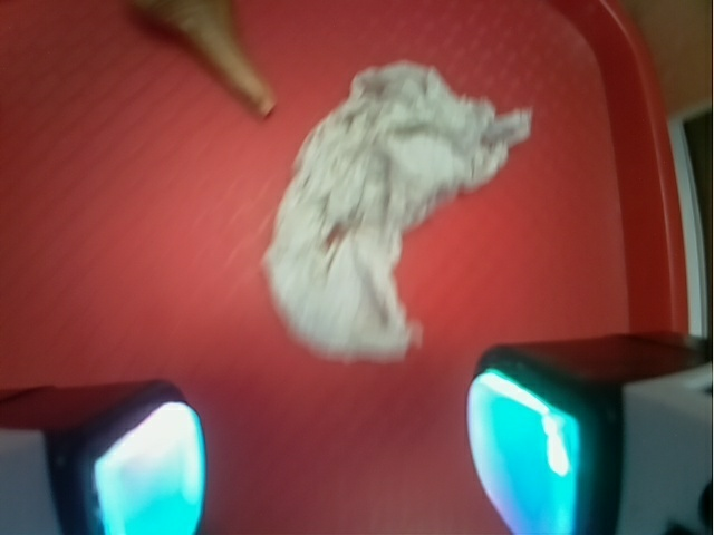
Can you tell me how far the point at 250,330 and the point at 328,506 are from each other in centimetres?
6.9

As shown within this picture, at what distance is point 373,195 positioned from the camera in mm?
134

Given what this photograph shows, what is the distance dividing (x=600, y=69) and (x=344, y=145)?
0.126 meters

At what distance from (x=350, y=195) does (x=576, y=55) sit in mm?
127

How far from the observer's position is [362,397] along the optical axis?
13.3 cm

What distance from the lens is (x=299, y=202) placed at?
13.3 centimetres

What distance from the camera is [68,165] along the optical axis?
0.404 feet

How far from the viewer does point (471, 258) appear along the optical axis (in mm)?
142

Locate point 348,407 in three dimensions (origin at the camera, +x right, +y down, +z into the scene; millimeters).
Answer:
(3, 48, 132)

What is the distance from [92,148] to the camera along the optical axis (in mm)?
125

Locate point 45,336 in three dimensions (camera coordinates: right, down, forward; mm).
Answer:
(-100, 22, 119)

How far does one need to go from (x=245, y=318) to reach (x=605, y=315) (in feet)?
0.475

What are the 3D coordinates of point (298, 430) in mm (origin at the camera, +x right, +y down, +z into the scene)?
(-14, 56, 129)

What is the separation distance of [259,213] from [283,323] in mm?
41

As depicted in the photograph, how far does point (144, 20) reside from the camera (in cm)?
13.1

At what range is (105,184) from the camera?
0.125 m

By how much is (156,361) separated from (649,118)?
0.213 m

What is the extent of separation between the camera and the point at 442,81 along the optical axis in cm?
14.6
